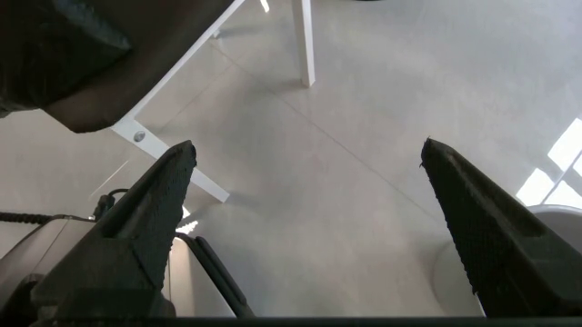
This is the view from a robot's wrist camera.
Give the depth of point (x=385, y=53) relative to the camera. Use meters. about 0.863 meters
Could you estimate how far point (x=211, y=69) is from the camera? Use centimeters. about 91.6 centimeters
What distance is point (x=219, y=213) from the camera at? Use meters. about 0.749 meters
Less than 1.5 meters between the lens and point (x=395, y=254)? yep
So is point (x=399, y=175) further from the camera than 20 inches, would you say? yep
